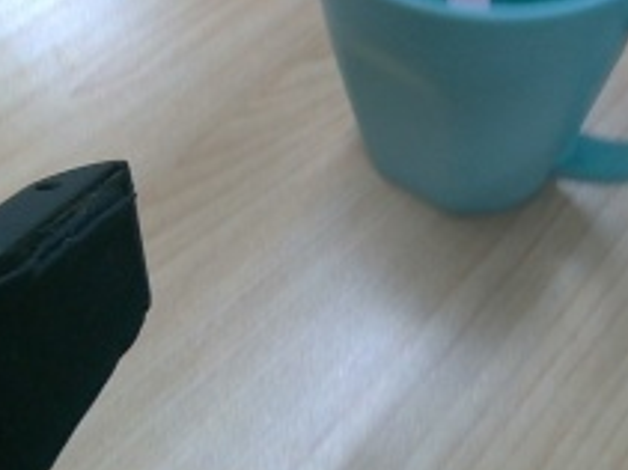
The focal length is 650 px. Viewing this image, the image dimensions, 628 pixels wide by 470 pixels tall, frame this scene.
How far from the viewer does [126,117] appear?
251 mm

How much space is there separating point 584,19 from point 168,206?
15.4 cm

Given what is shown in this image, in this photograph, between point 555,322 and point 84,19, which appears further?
point 84,19

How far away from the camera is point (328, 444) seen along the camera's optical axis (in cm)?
18.9

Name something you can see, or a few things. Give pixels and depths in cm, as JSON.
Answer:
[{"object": "mug", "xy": [492, 31], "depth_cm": 12.4}]

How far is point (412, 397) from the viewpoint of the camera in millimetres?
191

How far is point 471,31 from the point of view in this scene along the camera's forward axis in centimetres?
12.5

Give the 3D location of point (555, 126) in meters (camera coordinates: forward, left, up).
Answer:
(0.163, -0.064, 0.029)

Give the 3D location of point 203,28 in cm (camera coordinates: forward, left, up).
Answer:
(26.7, 4.4, 8.4)

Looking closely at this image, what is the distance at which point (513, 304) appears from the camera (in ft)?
0.648

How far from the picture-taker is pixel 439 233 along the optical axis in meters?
0.212

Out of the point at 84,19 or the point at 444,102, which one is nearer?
the point at 444,102

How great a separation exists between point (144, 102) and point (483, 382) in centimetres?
16.1

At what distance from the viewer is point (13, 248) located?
0.224 feet

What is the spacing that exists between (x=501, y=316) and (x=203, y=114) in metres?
0.131

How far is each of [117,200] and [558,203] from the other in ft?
0.543

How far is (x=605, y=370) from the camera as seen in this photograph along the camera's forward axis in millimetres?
184

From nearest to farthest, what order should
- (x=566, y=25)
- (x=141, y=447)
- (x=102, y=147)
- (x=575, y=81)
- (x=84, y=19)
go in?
(x=566, y=25), (x=575, y=81), (x=141, y=447), (x=102, y=147), (x=84, y=19)
